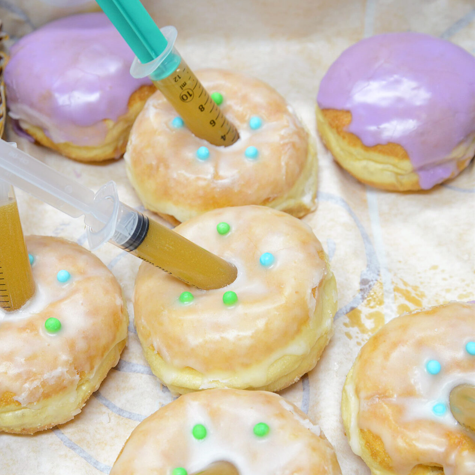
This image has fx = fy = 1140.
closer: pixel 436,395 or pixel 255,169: Pixel 436,395.
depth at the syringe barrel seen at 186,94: 19.8 inches.
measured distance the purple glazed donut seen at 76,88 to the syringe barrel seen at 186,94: 2.7 inches.
